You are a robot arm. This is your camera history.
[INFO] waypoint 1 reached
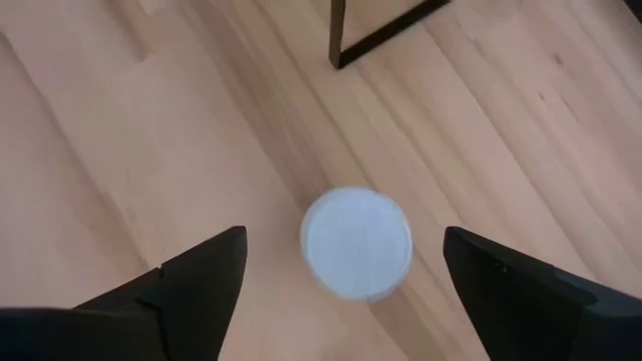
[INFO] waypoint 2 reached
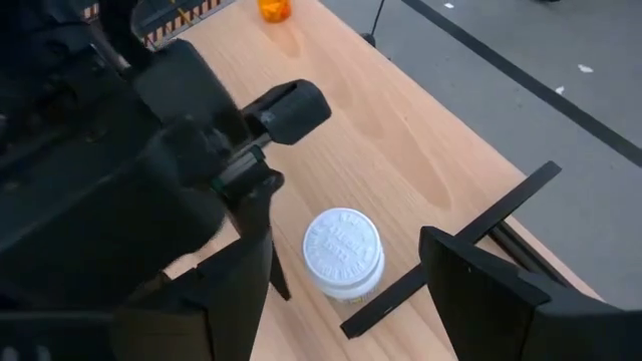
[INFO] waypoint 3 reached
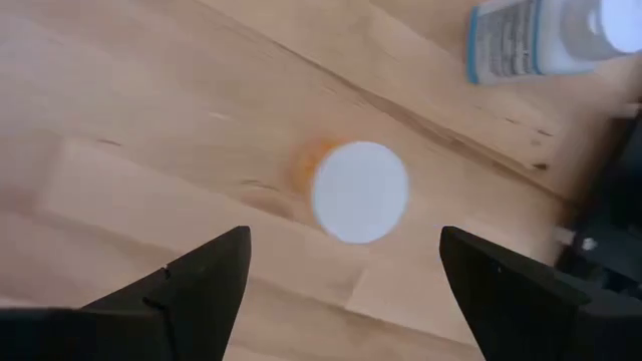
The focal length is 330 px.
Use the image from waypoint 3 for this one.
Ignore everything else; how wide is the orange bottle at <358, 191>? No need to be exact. 4 cm
